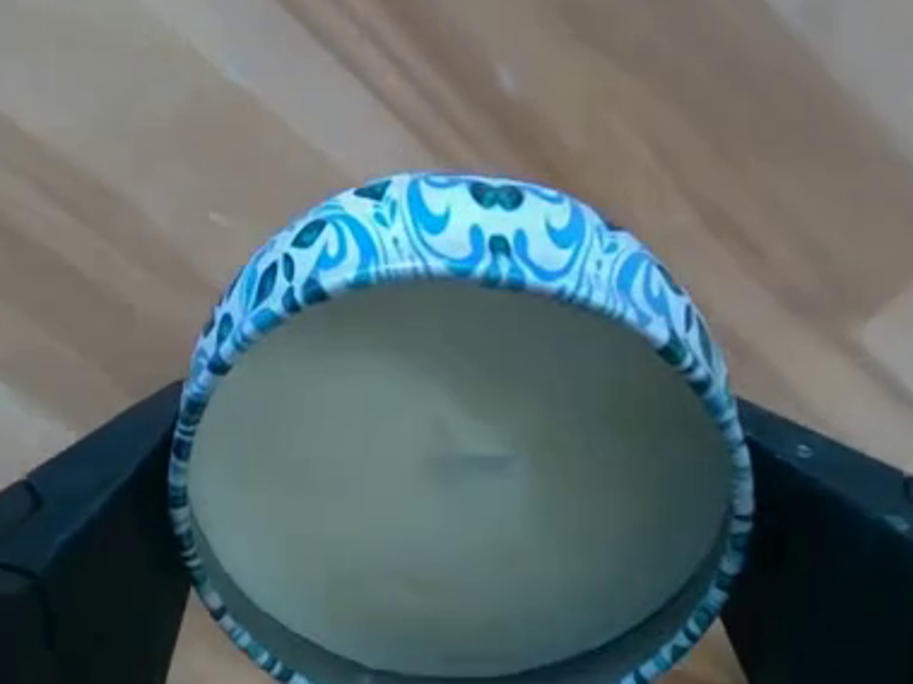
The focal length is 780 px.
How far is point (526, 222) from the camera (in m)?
0.070
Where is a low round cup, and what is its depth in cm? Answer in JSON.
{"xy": [499, 239], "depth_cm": 6.8}
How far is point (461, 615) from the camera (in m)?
0.088
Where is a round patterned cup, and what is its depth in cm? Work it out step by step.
Position in the image: (463, 494)
Edges: (174, 439), (743, 439)
Size in the image = 743 - 174 = 569 px
Real size ≈ 5.6 cm
Depth = focal length · real size / size in the image = 780 · 5.6 / 569 = 7.7 cm
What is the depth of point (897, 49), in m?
0.148
